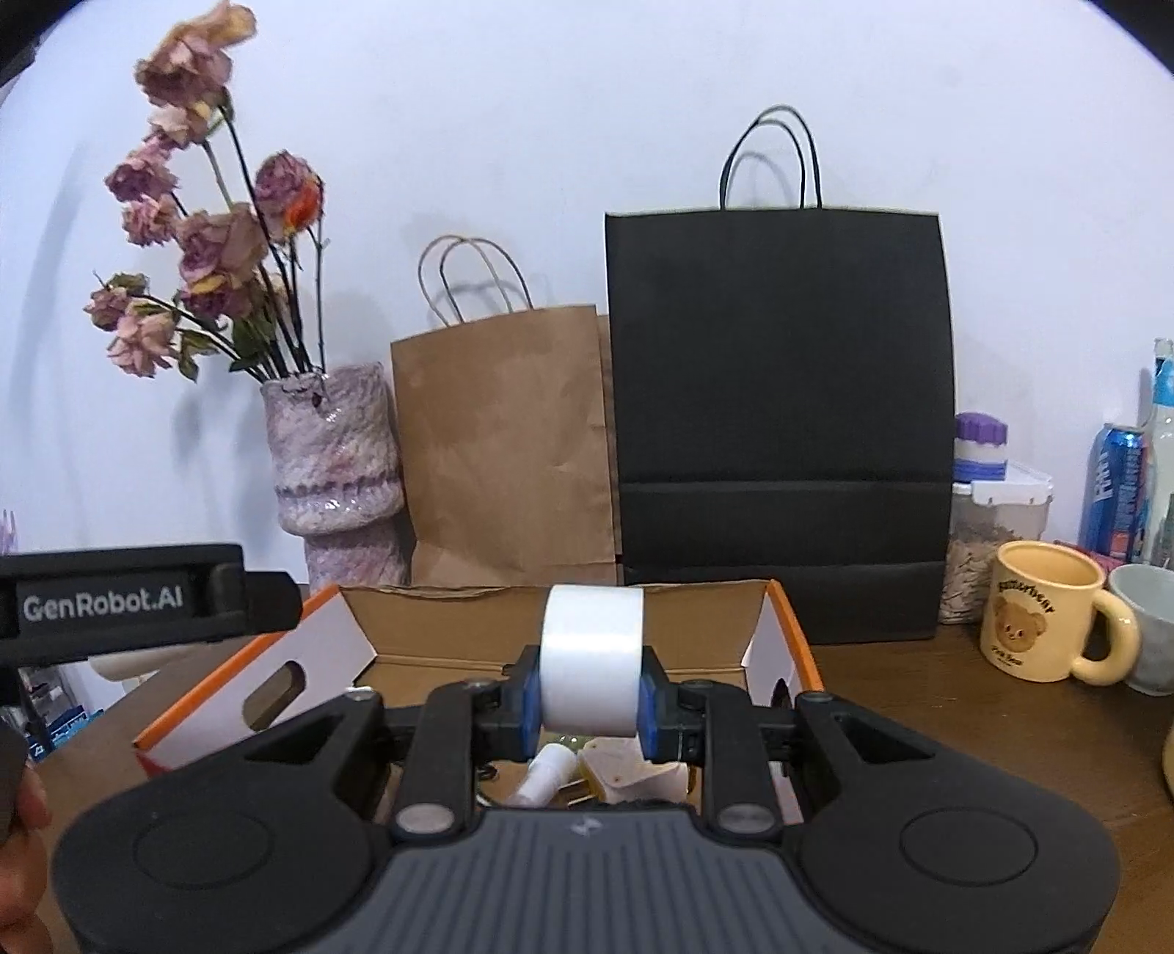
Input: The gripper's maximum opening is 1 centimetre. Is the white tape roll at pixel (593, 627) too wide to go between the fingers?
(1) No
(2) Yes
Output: 2
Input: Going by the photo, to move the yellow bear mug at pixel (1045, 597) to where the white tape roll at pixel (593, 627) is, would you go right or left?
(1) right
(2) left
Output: 2
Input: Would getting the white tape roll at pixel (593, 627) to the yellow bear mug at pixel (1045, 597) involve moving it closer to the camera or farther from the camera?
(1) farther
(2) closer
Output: 1
